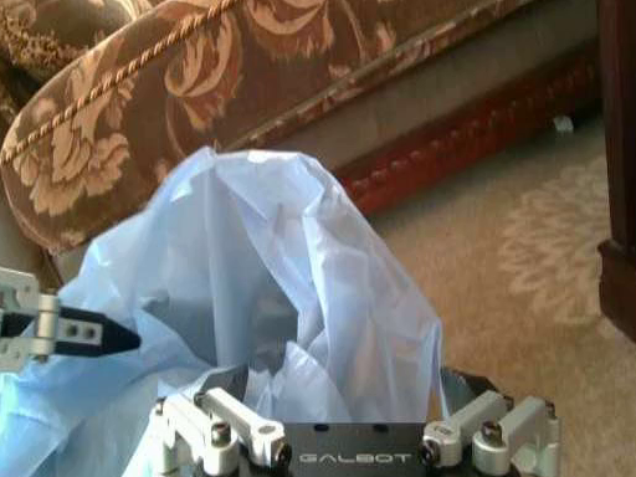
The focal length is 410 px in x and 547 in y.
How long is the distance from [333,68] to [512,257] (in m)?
0.37

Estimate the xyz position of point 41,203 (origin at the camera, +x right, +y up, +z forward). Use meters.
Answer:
(-0.464, 0.045, 0.675)

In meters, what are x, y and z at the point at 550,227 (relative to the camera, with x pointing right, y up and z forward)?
(0.389, 0.013, 0.668)

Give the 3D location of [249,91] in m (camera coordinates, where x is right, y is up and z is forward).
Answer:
(-0.111, 0.177, 0.651)

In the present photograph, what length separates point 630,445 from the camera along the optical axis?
1.252 ft

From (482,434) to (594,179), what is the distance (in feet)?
2.48

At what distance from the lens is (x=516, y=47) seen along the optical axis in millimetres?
744

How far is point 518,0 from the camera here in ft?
2.12

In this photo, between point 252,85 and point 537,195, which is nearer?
point 252,85

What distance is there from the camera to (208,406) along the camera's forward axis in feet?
0.48

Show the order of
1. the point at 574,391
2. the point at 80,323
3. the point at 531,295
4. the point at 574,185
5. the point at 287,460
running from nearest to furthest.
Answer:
the point at 287,460 < the point at 80,323 < the point at 574,391 < the point at 531,295 < the point at 574,185

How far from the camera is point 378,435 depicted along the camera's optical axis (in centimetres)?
13.6

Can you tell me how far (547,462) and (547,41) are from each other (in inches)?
30.38

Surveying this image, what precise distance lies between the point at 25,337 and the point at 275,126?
0.49m

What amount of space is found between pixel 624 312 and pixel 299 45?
0.51 metres

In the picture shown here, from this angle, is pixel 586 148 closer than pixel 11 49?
No

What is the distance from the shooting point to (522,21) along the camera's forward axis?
0.73m

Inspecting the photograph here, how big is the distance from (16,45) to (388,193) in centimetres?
71.1

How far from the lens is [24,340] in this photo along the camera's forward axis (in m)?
0.22

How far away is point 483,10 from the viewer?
0.64 meters

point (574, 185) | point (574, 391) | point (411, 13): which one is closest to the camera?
point (574, 391)

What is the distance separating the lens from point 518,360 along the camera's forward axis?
1.647ft

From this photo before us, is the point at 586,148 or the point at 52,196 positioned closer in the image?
the point at 52,196
